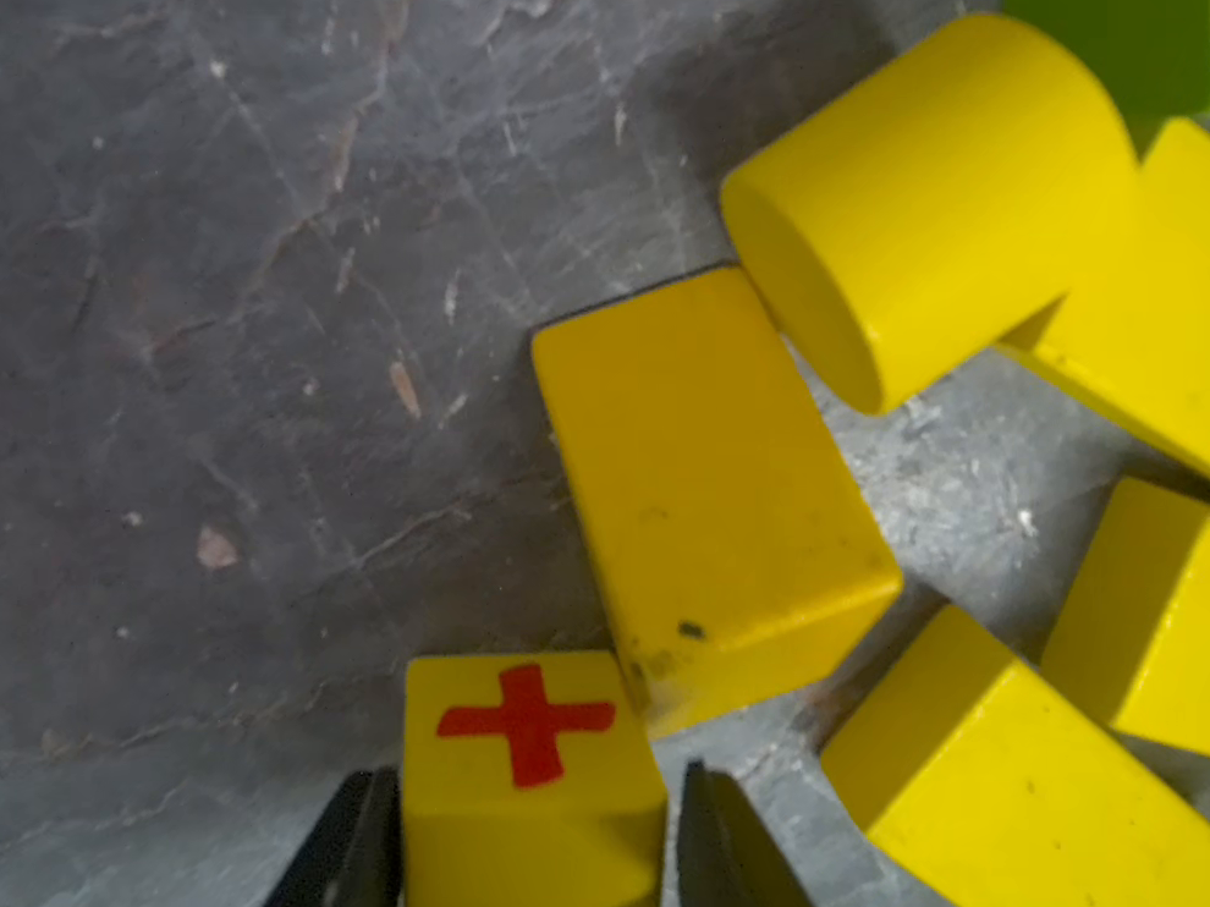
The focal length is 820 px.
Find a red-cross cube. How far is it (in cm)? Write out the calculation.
Pixel: (527, 891)
Opposite edges: (404, 853), (664, 851)
Apparent size = sqrt((664 - 404)^2 + (853 - 851)^2) = 260 px
Real size: about 2.7 cm
Depth = focal length * real size / apparent size = 820 * 2.7 / 260 = 8.5 cm
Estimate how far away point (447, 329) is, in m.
0.10
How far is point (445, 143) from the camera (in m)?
0.10
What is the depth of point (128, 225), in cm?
9.4
